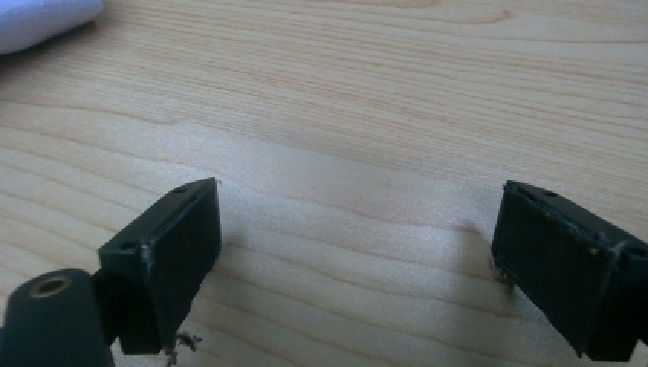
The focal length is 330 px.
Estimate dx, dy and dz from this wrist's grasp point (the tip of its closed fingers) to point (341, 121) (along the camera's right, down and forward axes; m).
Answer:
(-0.002, -0.029, 0.010)

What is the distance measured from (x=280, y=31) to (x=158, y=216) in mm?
108

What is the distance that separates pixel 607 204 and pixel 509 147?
0.034 meters

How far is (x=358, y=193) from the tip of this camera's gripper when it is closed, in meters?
0.005

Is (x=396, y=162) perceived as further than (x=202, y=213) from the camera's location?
Yes

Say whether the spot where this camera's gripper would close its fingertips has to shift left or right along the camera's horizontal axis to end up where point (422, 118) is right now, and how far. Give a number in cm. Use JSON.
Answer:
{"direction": "right", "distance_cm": 2.8}

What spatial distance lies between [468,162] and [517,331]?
0.053 meters

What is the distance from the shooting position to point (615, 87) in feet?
0.427

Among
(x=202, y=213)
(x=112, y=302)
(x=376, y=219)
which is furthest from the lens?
(x=376, y=219)

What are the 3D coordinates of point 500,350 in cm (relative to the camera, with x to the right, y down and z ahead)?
(4.7, 4.4, 8.7)

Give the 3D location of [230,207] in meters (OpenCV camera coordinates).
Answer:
(-0.030, 0.008, 0.107)

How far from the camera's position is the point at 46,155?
0.117 metres

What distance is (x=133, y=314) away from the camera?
6.1cm

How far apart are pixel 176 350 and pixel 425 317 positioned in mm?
68

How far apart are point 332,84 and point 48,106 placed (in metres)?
0.110

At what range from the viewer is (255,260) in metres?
0.099

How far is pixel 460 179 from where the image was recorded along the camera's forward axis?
111 millimetres

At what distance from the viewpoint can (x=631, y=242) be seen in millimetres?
58

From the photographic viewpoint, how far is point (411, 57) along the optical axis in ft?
0.453

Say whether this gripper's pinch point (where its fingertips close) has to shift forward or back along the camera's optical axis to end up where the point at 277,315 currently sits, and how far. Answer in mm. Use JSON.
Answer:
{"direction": "back", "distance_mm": 21}

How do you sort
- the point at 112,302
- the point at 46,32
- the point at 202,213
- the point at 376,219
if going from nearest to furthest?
1. the point at 112,302
2. the point at 202,213
3. the point at 376,219
4. the point at 46,32

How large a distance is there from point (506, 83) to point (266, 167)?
0.328 feet

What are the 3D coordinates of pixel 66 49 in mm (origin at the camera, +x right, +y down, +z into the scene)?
(-110, -57, 141)

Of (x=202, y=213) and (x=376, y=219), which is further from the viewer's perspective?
(x=376, y=219)

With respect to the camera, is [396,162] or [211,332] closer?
[211,332]

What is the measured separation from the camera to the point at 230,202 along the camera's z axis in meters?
0.108

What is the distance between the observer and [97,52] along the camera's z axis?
5.53 inches
